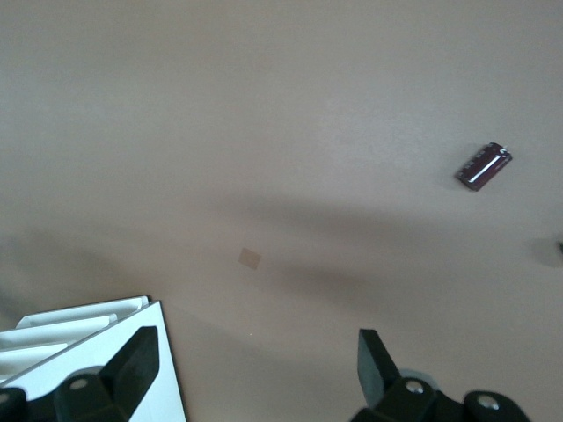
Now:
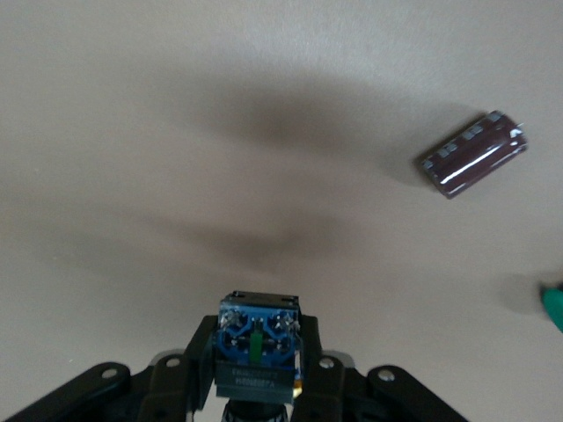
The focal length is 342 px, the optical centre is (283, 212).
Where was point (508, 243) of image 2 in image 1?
[526, 217]
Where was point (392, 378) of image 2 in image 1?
on the gripper
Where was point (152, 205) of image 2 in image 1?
[309, 219]
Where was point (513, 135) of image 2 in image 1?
[502, 152]
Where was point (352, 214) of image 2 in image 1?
[424, 210]
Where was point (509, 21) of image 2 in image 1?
[487, 102]
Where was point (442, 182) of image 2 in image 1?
[470, 181]
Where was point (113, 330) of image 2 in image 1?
[282, 306]
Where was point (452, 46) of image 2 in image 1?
[461, 116]
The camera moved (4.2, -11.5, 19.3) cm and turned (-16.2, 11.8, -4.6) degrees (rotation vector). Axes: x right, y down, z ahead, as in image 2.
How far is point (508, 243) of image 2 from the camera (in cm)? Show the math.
Same point in image 1: (526, 217)
Lens distortion: small
With the camera's turn undone = (526, 217) rotated by (16.2, -11.8, 4.6) degrees = (440, 138)
Parallax in y = 138 - 243 = -105 px
Pixels from centre = 138 - 212 = -74 px
Depth = (focal length × move down - pixels from centre × move ahead) / parallax = (342 × (-11.5) - (-74) × 19.3) / (-105) = (-3933 - (-1428.2)) / (-105) = -2504.8 / (-105) = 23.9 cm
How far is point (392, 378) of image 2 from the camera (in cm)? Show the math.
Same point in image 1: it moves with the camera, so can't triangulate
Estimated depth ≈ 10.6 cm
